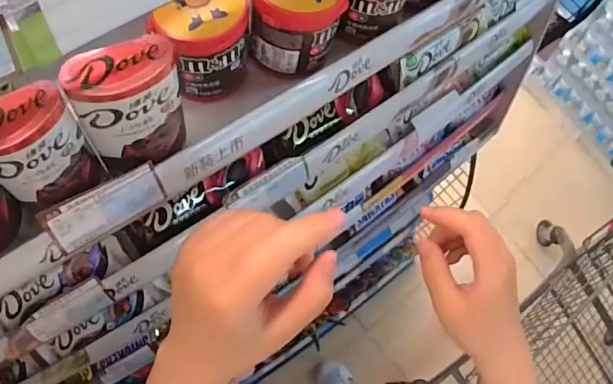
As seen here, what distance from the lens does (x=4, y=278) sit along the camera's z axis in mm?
255

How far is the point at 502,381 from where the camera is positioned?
32.7cm

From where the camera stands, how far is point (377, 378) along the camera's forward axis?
1338mm

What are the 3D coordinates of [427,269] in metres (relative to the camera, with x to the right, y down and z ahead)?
(0.085, 0.057, 0.330)

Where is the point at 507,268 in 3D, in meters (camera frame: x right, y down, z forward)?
(0.139, 0.058, 0.312)

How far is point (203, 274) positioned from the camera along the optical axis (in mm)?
237

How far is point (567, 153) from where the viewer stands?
1931 millimetres

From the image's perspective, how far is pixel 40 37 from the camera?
0.588ft

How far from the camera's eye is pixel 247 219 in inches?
10.04

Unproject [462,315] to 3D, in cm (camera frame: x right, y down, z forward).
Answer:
(10.9, 9.1, 32.0)

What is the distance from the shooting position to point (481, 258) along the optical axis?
1.011 feet

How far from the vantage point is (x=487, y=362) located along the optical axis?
32.3 cm
